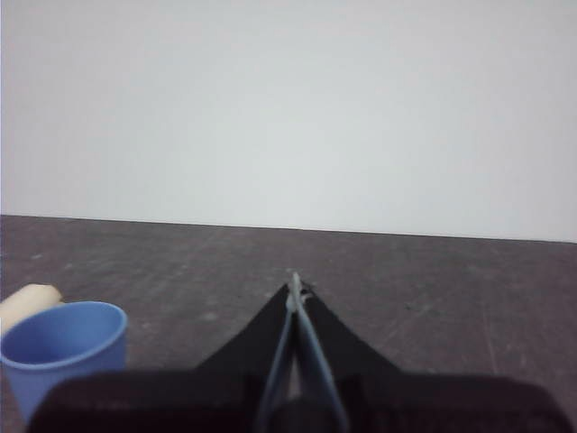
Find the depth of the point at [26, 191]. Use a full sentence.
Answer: The z-distance from the camera to the point at [26, 191] is 86.2 cm.
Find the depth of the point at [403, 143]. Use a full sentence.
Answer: The z-distance from the camera to the point at [403, 143] is 73.0 cm.
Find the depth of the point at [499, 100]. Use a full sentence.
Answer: The z-distance from the camera to the point at [499, 100] is 68.6 cm.
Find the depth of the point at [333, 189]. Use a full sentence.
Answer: The z-distance from the camera to the point at [333, 189] is 77.4 cm.
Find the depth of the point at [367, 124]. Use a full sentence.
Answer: The z-distance from the camera to the point at [367, 124] is 72.8 cm.
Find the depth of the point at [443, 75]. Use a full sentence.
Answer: The z-distance from the camera to the point at [443, 75] is 68.7 cm.
